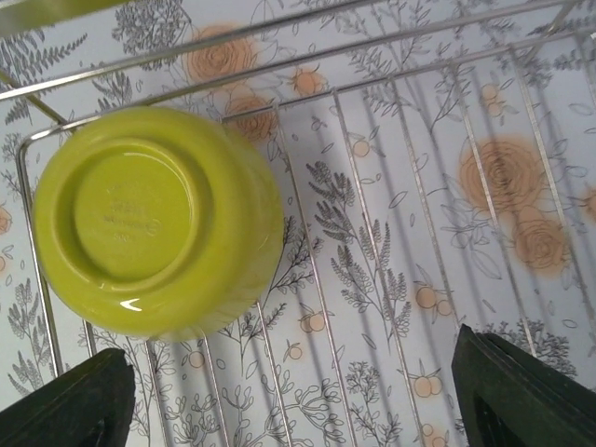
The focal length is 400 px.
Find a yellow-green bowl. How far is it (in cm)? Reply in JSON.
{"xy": [157, 209], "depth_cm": 15.0}
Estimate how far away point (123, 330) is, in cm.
15.8
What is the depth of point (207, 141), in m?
0.158
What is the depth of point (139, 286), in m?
0.146
